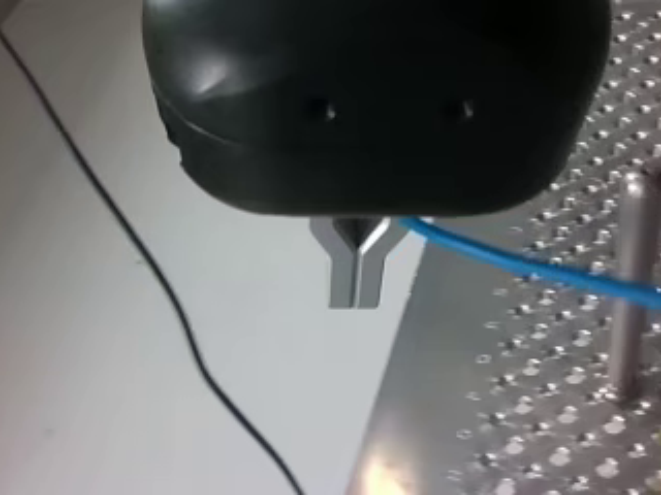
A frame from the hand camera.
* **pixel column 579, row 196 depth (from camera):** 35.9 centimetres
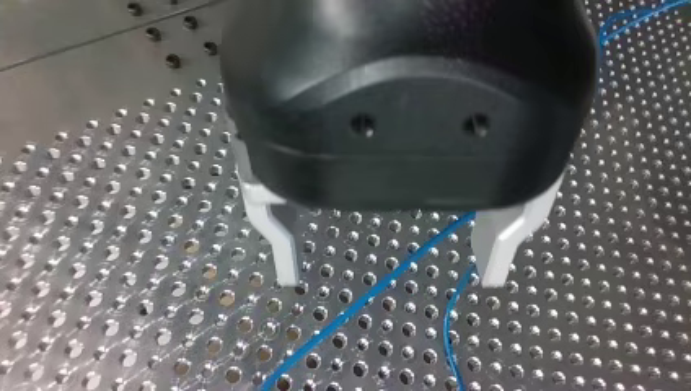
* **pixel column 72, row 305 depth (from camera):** 27.2 centimetres
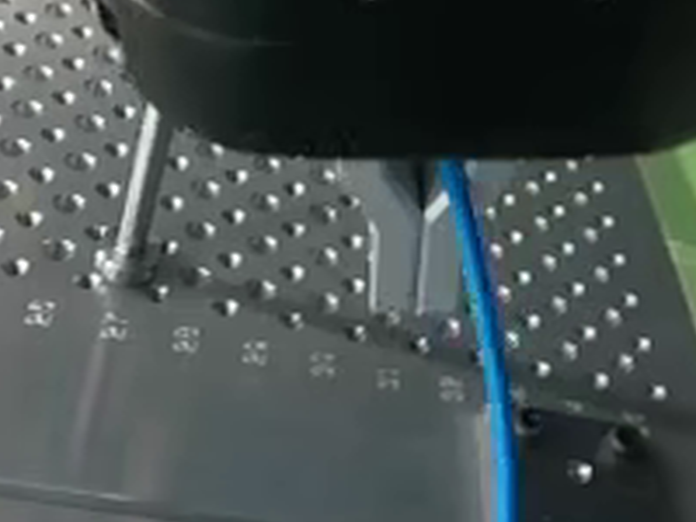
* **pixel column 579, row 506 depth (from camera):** 29.1 centimetres
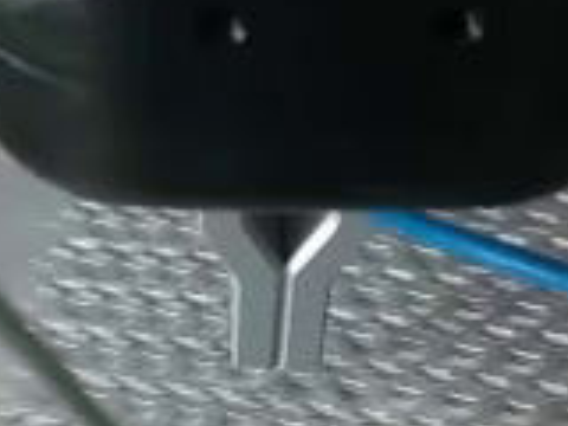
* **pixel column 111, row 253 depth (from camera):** 45.9 centimetres
